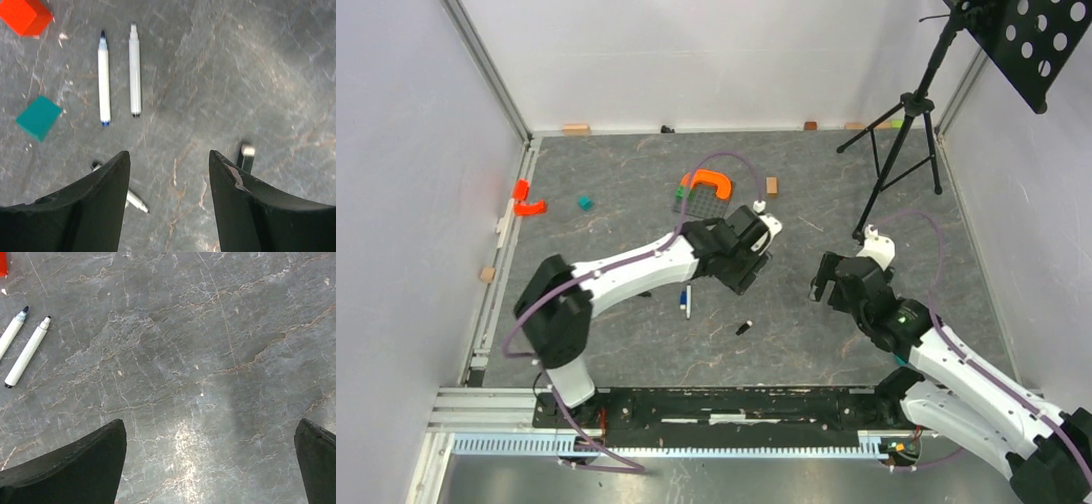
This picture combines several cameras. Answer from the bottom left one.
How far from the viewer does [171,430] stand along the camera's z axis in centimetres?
25.5

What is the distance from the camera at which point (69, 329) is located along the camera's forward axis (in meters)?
0.298

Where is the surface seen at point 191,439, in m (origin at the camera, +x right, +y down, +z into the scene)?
(0.020, 0.053, 0.248)

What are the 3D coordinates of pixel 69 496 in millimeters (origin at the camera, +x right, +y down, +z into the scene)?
(-30, 37, 94)

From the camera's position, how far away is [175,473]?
9.93 inches

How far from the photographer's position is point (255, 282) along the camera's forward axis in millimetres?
232

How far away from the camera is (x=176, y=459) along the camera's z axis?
0.829 feet

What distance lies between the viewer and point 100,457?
117mm

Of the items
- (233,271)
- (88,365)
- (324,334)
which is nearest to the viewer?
(324,334)

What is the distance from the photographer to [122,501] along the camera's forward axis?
0.271 metres

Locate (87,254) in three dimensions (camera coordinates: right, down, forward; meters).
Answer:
(-0.074, -0.115, 0.293)

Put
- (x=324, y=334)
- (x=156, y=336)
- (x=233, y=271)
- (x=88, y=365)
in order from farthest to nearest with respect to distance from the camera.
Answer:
(x=88, y=365)
(x=156, y=336)
(x=233, y=271)
(x=324, y=334)

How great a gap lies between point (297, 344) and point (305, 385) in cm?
3.3

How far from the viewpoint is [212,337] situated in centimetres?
24.4

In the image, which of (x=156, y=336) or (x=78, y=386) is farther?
(x=78, y=386)

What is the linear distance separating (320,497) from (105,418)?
0.211m

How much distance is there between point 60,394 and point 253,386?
0.185 meters

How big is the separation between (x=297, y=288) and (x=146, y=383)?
14.9cm

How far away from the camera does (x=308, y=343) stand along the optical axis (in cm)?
21.5

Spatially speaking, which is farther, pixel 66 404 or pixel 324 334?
pixel 66 404

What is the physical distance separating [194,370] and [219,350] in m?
0.027

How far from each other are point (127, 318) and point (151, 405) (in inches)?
3.24

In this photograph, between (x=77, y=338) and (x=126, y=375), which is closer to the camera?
(x=126, y=375)
